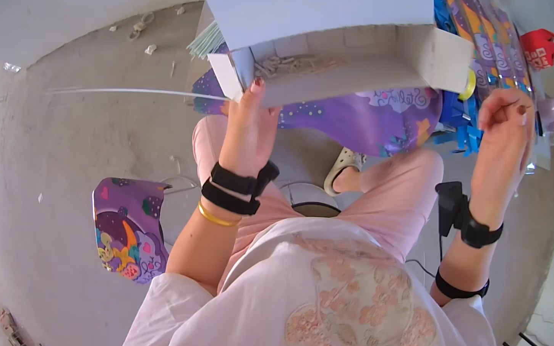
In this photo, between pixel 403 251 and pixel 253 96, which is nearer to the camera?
pixel 253 96

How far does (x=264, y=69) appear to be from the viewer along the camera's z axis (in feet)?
0.97

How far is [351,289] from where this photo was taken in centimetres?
18.8

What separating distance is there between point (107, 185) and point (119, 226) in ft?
0.46

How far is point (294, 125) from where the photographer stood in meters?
0.57

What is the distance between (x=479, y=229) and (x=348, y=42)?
0.940 feet

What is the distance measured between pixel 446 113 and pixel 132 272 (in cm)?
108.0

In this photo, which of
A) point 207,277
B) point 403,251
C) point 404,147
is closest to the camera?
point 207,277

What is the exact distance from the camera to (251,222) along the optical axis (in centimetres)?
47.7

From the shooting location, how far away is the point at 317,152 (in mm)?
1042

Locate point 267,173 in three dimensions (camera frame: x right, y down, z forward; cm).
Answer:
(-1.3, 0.1, 33.9)

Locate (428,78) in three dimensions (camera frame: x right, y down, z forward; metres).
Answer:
(0.171, -0.110, 0.211)

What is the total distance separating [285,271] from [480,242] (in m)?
0.23

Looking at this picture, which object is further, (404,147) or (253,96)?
(404,147)

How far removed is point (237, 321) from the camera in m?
0.15

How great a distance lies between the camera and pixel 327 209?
1.973 feet

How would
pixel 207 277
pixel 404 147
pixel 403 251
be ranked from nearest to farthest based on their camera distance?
pixel 207 277 → pixel 403 251 → pixel 404 147

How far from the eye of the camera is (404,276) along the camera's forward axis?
0.626 feet

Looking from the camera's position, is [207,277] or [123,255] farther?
[123,255]

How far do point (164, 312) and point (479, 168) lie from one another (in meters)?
0.37

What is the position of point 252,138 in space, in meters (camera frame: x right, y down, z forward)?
(-0.028, -0.040, 0.270)

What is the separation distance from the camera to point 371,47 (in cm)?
27.0

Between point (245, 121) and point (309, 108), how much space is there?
352mm
